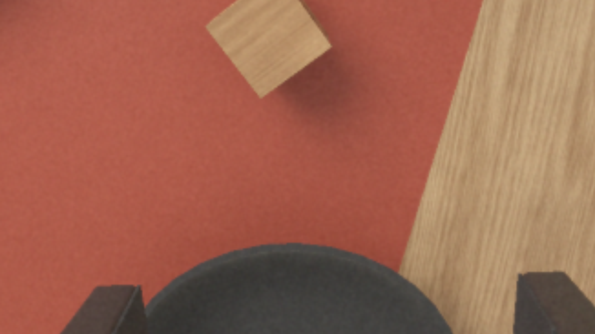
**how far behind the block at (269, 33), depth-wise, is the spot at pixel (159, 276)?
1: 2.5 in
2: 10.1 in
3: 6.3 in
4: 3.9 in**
1

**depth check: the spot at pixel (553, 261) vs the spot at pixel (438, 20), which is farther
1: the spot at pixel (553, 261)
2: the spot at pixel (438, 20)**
1

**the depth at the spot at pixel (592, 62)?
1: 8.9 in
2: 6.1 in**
1

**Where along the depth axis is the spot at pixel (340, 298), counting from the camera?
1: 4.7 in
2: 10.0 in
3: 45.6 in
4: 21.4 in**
2

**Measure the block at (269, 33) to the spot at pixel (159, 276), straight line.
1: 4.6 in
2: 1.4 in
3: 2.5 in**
1

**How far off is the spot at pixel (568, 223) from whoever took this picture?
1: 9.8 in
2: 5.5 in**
1

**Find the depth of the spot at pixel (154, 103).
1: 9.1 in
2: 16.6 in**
1

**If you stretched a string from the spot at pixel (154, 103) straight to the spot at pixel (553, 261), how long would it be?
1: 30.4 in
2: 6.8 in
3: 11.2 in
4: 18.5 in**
2

